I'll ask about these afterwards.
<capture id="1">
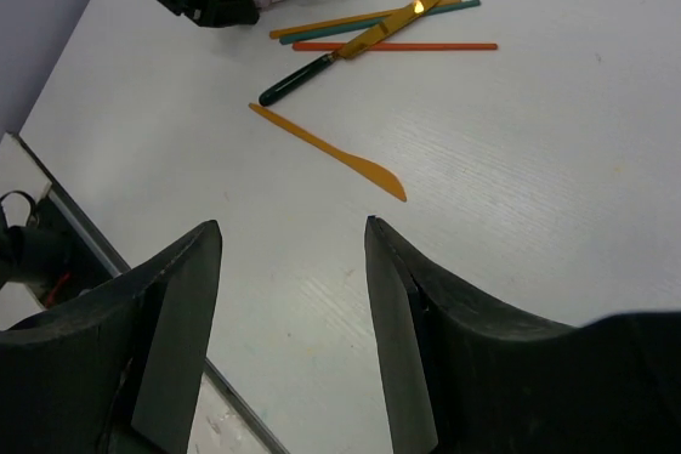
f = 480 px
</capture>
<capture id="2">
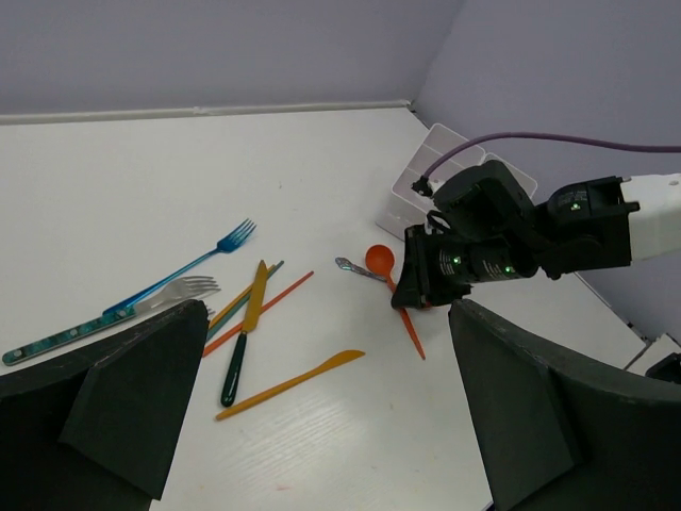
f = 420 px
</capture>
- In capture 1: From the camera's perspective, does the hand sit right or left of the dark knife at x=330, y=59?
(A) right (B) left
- (B)
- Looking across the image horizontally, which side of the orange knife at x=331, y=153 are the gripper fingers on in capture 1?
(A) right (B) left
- (B)
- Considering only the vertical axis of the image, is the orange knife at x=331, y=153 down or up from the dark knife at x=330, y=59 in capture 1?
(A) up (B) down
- (B)
